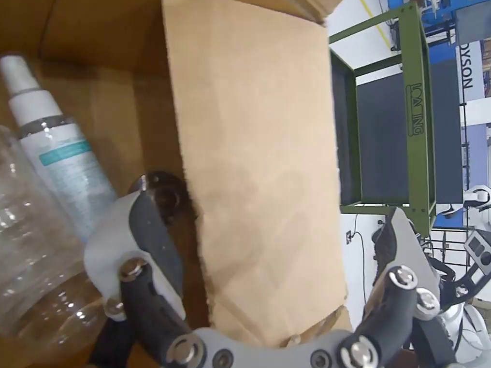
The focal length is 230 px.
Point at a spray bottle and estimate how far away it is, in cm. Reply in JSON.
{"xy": [55, 144], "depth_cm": 13.9}
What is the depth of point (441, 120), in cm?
108.4
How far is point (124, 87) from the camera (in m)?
0.20
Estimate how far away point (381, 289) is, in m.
0.08
